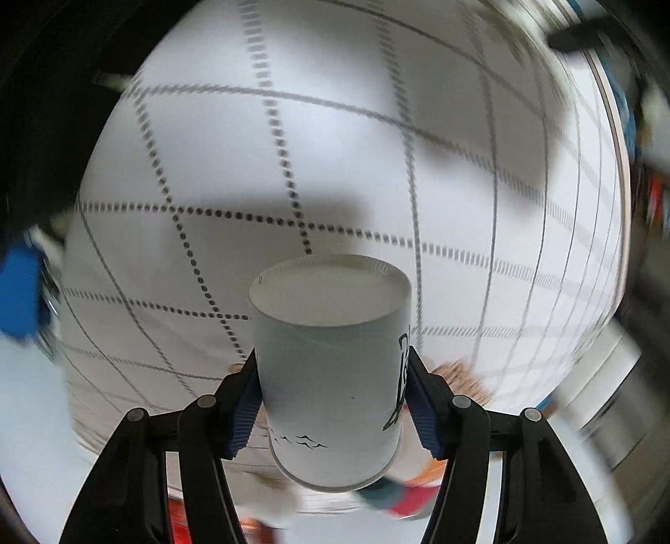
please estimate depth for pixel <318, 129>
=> Around 9.3 centimeters.
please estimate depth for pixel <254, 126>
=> Around 8.8 centimeters.
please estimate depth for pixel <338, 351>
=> Around 7.1 centimeters.
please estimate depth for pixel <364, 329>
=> Around 7.0 centimeters.
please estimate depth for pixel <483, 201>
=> Around 12.0 centimeters.
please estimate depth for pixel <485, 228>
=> Around 13.0 centimeters.
